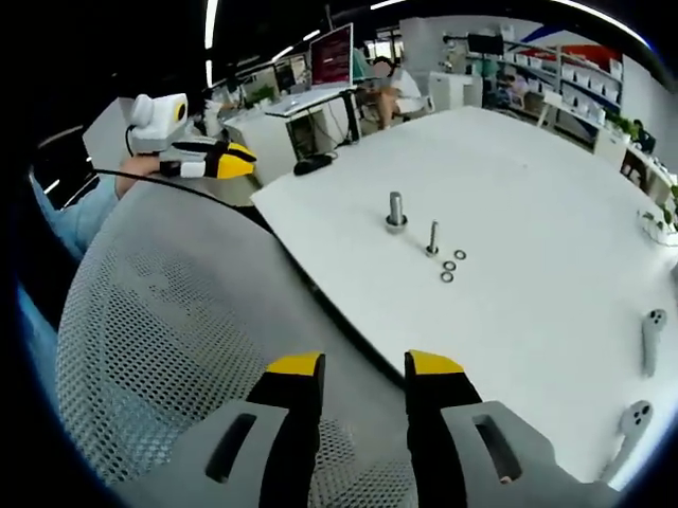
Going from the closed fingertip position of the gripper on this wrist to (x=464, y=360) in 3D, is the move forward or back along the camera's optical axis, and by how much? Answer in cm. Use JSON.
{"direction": "forward", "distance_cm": 8.6}

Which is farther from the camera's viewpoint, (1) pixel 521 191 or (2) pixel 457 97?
(2) pixel 457 97

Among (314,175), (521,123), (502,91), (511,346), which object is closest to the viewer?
(511,346)

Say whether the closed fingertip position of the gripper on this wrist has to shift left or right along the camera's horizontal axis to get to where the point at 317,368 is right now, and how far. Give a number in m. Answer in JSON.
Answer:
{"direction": "left", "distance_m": 0.027}

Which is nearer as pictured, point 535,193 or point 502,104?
point 535,193

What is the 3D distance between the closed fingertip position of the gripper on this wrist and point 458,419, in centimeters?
8.1

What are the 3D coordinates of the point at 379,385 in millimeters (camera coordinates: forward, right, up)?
(220, 30, -148)

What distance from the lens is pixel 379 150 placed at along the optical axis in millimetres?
602

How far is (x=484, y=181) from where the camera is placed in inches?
16.72

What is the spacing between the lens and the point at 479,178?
1.427ft

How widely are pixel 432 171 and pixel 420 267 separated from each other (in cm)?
28.3

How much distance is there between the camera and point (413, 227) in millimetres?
368

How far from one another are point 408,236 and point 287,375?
1.017ft

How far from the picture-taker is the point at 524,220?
0.329m

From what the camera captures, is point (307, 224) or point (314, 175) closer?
point (307, 224)

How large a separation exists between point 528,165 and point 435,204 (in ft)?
1.234

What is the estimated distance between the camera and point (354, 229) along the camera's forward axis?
0.391m

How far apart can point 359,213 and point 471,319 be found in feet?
0.894

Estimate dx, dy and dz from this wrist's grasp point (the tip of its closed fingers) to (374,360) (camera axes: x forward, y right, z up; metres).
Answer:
(0.123, 0.015, -0.074)

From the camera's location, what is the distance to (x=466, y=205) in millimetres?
381

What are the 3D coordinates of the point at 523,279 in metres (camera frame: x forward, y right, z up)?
(0.257, 0.250, -0.038)

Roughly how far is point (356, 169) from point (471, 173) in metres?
0.288

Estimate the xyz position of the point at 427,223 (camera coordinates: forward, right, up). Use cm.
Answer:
(36.7, 12.7, 5.2)

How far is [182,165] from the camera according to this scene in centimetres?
20.2

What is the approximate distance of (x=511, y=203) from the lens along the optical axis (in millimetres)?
364

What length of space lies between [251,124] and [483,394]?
2522 millimetres

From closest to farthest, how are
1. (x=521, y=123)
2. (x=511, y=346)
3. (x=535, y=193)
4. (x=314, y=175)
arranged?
1. (x=511, y=346)
2. (x=535, y=193)
3. (x=314, y=175)
4. (x=521, y=123)
